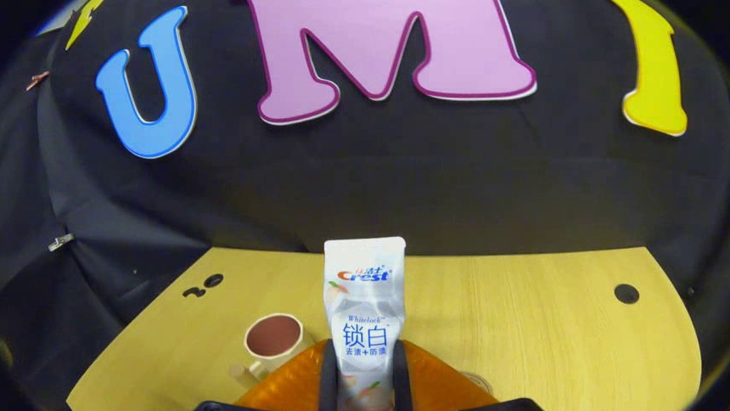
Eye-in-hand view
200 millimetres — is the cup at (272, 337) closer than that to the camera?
No.
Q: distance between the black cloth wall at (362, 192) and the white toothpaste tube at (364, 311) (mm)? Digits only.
314
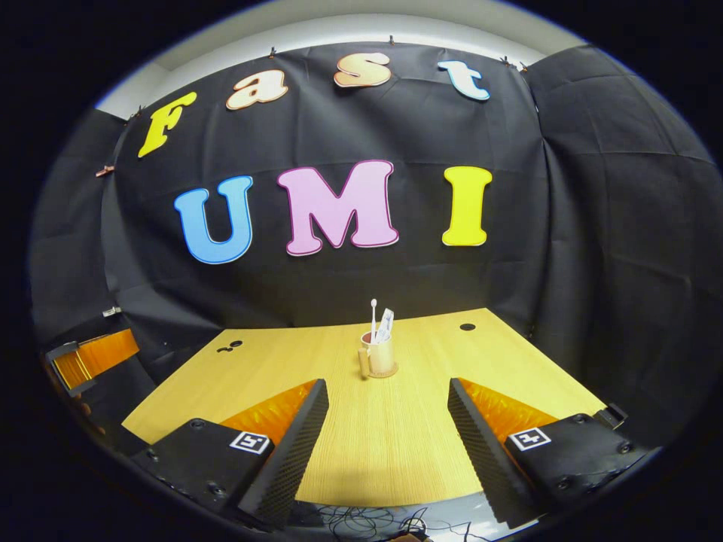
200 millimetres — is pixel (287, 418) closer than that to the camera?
Yes.
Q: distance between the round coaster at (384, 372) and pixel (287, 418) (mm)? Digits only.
527
